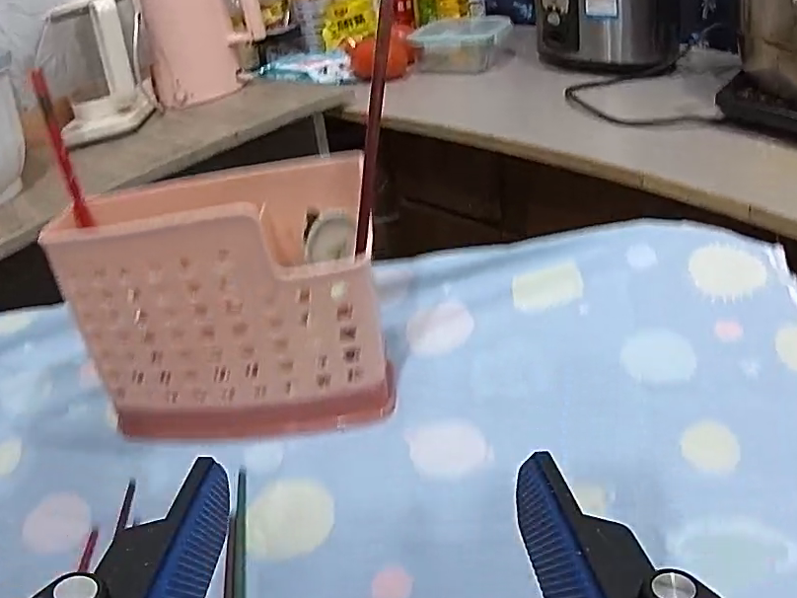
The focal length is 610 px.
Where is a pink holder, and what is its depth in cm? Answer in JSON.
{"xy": [207, 321], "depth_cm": 32.5}
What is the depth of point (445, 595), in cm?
26.3
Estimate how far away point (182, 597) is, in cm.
8.6
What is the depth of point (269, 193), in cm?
34.8
